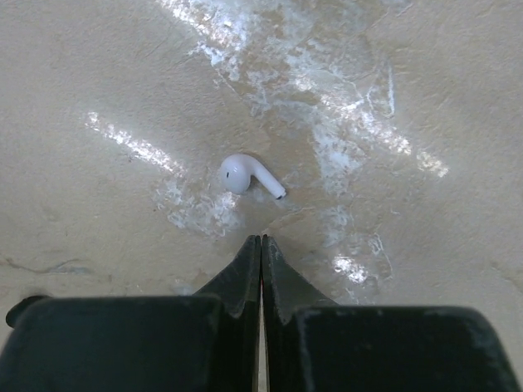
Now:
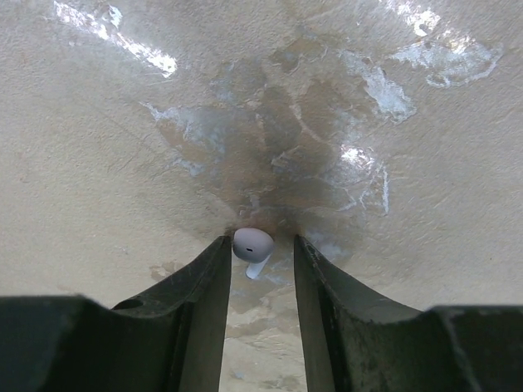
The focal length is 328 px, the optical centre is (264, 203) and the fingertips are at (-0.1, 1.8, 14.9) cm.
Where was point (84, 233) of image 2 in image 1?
[93, 133]
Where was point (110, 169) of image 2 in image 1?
[138, 55]
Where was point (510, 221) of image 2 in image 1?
[513, 128]
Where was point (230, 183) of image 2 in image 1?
[246, 74]
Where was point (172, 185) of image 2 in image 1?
[192, 75]
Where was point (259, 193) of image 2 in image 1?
[273, 85]
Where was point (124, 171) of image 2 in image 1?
[151, 57]
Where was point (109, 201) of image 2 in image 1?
[128, 92]
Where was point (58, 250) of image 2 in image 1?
[60, 155]
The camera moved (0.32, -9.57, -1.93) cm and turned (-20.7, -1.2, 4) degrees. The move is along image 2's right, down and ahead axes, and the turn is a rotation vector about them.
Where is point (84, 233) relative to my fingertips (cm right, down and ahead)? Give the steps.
Match in image 1: (93, 133)
Lens distortion: small
With the camera's turn undone = (93, 133) rotated by (20.7, 1.2, -4) degrees = (67, 9)
Parallax in y = 9 - 233 = -224 px
Pixels from centre = 9 - 203 = -194 px
Depth = (focal length * move down - pixels from centre * move ahead) / parallax = (328 * (-9.57) - (-194) * (-1.93)) / (-224) = (-3138.96 - 374.42) / (-224) = -3513.38 / (-224) = 15.7 cm
Right of the camera = (x - centre x) * depth / focal length = (84 - 264) * 15.7 / 328 = -8.6 cm
Down from the camera = (y - centre y) * depth / focal length = (233 - 203) * 15.7 / 328 = 1.4 cm
Offset = (right, down, depth) - fingertips = (-8.6, 1.4, 15.7) - (-0.1, 1.8, 14.9) = (-8.5, -0.4, 0.8) cm
Is that point where the fingertips would close? no
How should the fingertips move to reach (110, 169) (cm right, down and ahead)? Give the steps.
Match in image 1: (138, 55)
Lens distortion: small
With the camera's turn undone = (138, 55) rotated by (20.7, 1.2, -4) degrees = (95, -109)
Parallax in y = -109 - 169 = -278 px
Pixels from centre = -109 - 203 = -312 px
Depth = (focal length * move down - pixels from centre * move ahead) / parallax = (328 * (-9.57) - (-312) * (-1.93)) / (-278) = (-3138.96 - 602.16) / (-278) = -3741.12 / (-278) = 13.5 cm
Right of the camera = (x - centre x) * depth / focal length = (110 - 264) * 13.5 / 328 = -6.3 cm
Down from the camera = (y - centre y) * depth / focal length = (169 - 203) * 13.5 / 328 = -1.4 cm
Offset = (right, down, depth) - fingertips = (-6.3, -1.4, 13.5) - (-0.1, 1.8, 14.9) = (-6.2, -3.2, -1.4) cm
Is that point where the fingertips would close? no
